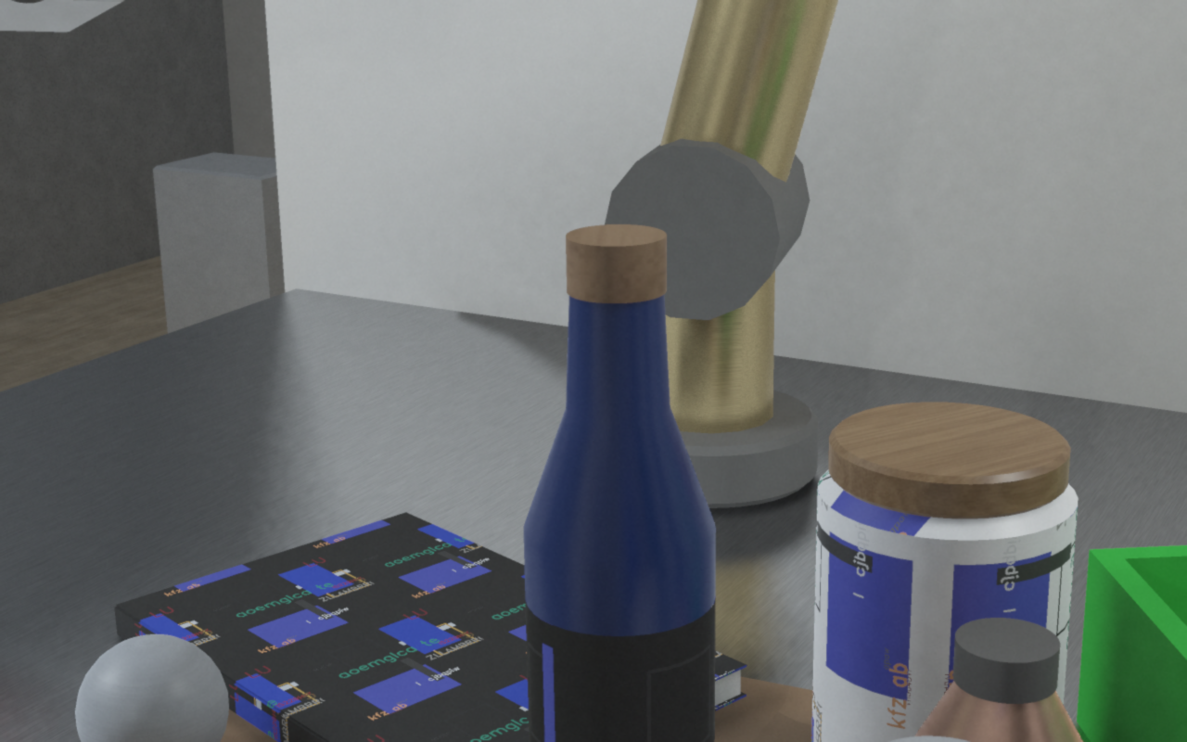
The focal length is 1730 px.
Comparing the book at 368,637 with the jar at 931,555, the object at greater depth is the book.
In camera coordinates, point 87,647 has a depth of 0.779 metres.
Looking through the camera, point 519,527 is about 0.908 metres away.
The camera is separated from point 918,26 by 1.091 metres.
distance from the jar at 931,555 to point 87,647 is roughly 0.404 metres
